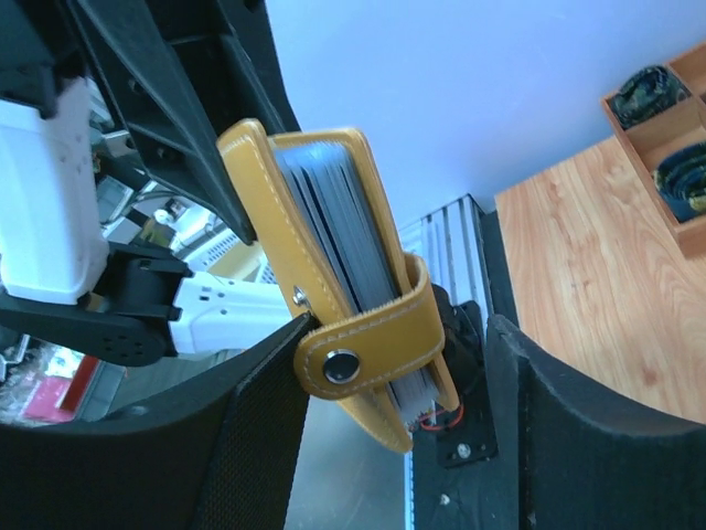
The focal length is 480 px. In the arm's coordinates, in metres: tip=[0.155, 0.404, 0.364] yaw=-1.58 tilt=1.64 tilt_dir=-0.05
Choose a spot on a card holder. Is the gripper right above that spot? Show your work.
Card holder: at (392, 336)
Going straight down, the gripper lands at: (402, 324)
Gap right in the image ~ 0.008 m (measured in the arm's xy plane; from this camera angle, the point appears left of the landing spot)
Gap up in the image ~ -0.017 m
Image right, in the arm's axes = (cos(yaw), sin(yaw)) = (cos(-1.58), sin(-1.58)) = (-0.009, -1.000)
Image up, in the arm's axes = (-sin(yaw), cos(yaw)) = (1.000, -0.009)
Move = gap right * image right + gap up * image up = 0.008 * (-0.009, -1.000) + (-0.017) * (1.000, -0.009) = (-0.017, -0.008) m
Target = tip + move = (0.155, 0.404) + (-0.017, -0.008) = (0.138, 0.396) m
Distance to move = sqrt((-0.017)**2 + (-0.008)**2) = 0.019 m
Lined up (within 0.02 m)? 0.019 < 0.02, so yes
